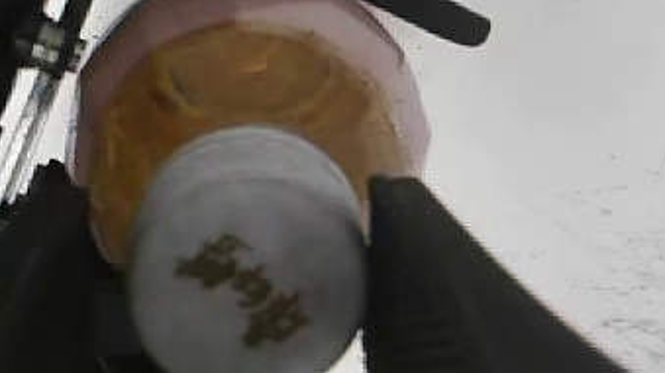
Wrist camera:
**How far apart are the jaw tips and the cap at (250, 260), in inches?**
0.6

